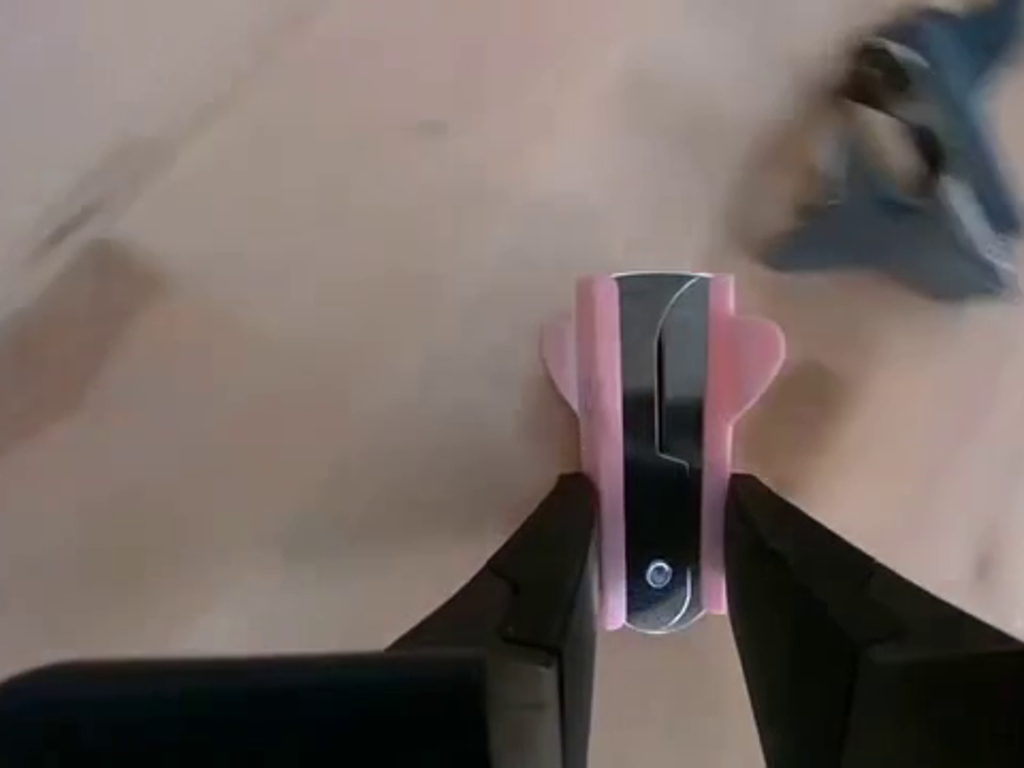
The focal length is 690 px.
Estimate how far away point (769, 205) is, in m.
0.14
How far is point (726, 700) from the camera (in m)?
0.12
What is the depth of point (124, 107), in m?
0.11
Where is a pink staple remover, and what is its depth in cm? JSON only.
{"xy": [662, 363], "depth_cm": 9.6}
